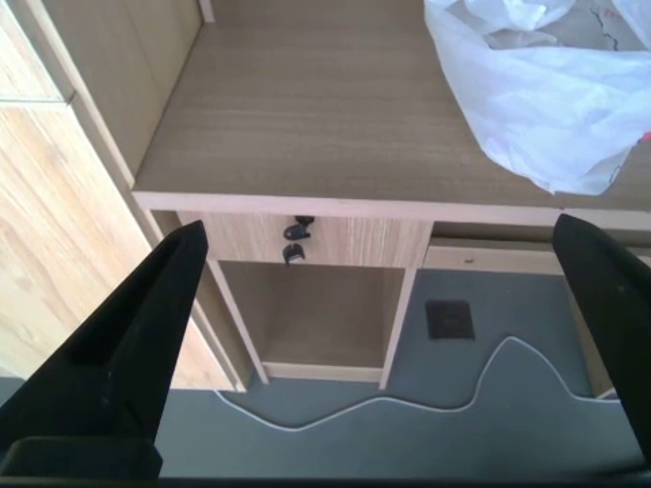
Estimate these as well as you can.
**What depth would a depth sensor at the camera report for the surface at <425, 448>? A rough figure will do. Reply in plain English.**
98 centimetres, roughly.

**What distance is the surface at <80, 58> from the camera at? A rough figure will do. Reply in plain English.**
Depth: 38 centimetres.

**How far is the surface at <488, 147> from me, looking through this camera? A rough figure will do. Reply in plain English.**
Approximately 45 centimetres.

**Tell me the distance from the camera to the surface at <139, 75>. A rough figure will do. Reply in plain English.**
About 48 centimetres.

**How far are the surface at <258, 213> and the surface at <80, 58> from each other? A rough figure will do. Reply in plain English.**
Just about 20 centimetres.

